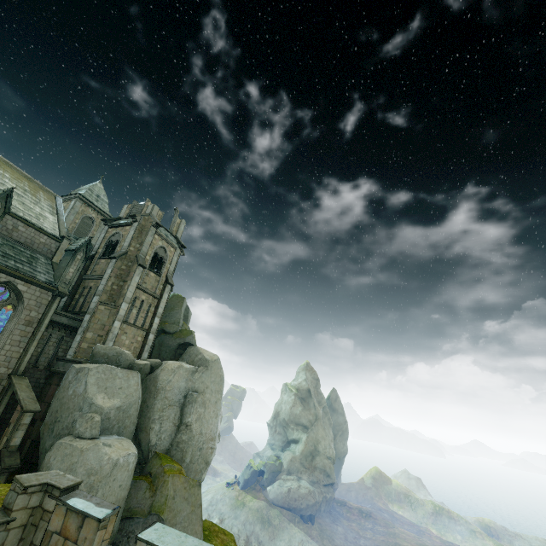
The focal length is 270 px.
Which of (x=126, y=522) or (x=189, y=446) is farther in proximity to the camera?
(x=189, y=446)

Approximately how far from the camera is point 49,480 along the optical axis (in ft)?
29.2

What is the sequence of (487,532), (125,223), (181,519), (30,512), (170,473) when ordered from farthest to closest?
(487,532)
(125,223)
(170,473)
(181,519)
(30,512)

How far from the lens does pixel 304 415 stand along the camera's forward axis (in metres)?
63.5

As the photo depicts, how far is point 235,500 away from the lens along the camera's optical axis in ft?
163

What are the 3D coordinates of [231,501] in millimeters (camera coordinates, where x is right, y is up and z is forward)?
(-7493, -41327, 49438)

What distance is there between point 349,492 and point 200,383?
2671 inches

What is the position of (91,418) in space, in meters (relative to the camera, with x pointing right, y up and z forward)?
(-11.44, -9.18, 17.23)

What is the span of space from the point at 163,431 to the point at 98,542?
595 inches

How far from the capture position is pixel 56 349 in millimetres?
21656

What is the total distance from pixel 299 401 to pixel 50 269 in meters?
59.3

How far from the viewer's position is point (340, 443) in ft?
228

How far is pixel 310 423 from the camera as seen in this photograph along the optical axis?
6266 cm

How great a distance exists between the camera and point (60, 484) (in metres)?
8.77

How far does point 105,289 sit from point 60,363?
21.1 ft

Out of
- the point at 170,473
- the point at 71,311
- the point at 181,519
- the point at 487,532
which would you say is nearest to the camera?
the point at 181,519

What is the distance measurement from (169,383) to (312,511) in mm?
45703

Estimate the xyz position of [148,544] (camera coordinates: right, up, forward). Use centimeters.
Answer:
(-325, -706, 709)

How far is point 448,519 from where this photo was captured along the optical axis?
202ft

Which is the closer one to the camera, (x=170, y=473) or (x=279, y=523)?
(x=170, y=473)

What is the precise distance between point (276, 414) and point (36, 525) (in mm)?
65746

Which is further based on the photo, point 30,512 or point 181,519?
point 181,519

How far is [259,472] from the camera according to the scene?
2181 inches
